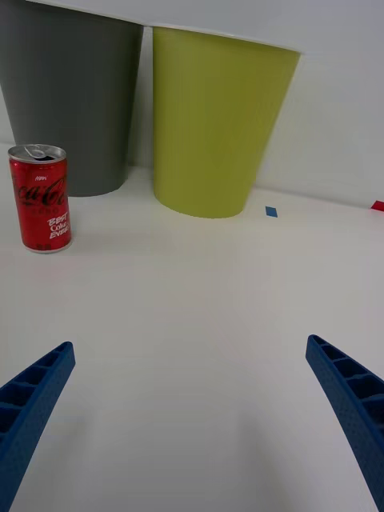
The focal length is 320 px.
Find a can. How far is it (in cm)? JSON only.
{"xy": [39, 180], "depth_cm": 29.7}
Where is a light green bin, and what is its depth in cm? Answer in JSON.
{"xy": [214, 114], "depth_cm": 38.8}
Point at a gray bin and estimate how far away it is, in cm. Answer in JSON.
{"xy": [78, 84], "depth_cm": 38.1}
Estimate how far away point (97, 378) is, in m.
0.23
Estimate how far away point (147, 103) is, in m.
0.54
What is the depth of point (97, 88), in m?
0.39
